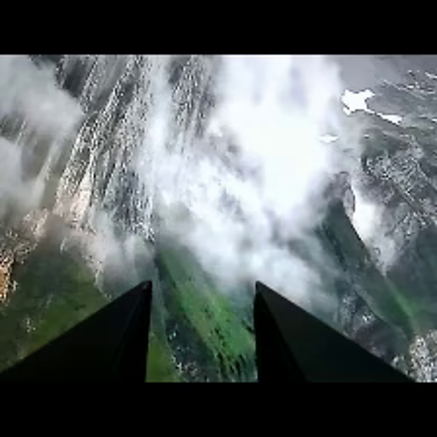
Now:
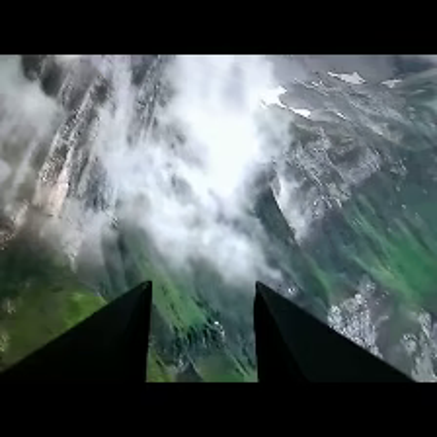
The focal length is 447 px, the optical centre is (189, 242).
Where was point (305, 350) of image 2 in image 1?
on the gripper
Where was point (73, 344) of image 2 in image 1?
on the gripper
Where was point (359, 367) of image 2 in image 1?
on the gripper
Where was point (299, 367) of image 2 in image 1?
on the gripper
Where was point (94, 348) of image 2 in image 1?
on the gripper
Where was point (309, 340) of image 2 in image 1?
on the gripper
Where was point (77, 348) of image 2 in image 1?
on the gripper
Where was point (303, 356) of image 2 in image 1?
on the gripper
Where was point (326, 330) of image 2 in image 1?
on the gripper
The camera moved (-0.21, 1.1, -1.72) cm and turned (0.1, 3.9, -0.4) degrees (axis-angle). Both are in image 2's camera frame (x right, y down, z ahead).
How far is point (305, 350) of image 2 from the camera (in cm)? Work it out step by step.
Match in image 1: it moves with the camera, so can't triangulate
Estimated depth ≈ 11.3 cm
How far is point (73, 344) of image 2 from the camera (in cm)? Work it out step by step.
Match in image 1: it moves with the camera, so can't triangulate
Estimated depth ≈ 11.3 cm
